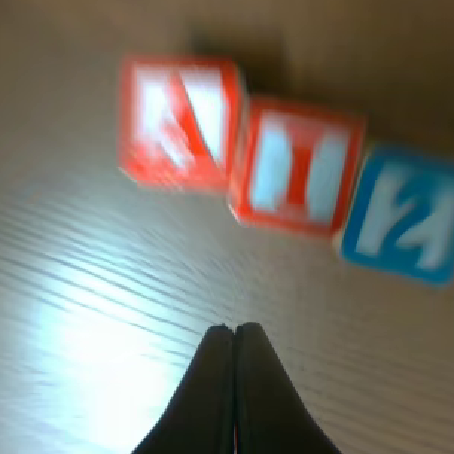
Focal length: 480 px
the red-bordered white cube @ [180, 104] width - 31 millimeters
